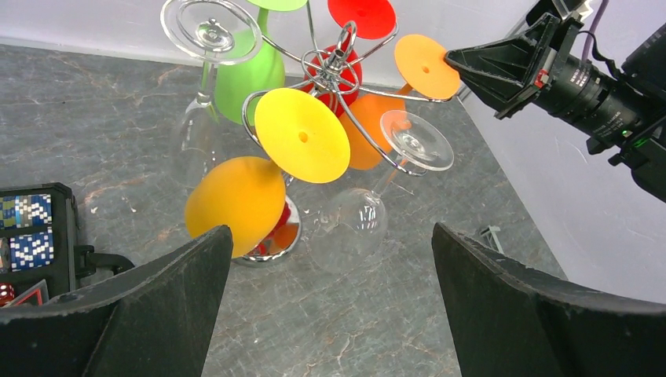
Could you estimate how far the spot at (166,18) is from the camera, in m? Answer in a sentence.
Looking through the camera, the spot at (166,18) is about 0.233 metres away.

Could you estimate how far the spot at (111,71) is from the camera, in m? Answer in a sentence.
Looking through the camera, the spot at (111,71) is about 0.596 metres away.

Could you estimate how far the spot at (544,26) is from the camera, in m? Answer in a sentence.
Looking through the camera, the spot at (544,26) is about 0.344 metres away.

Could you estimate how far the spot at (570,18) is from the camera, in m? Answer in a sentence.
Looking through the camera, the spot at (570,18) is about 0.329 metres away.

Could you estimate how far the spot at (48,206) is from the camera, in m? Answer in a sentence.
Looking through the camera, the spot at (48,206) is about 0.389 metres away.

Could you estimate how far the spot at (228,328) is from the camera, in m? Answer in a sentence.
Looking through the camera, the spot at (228,328) is about 0.454 metres away.

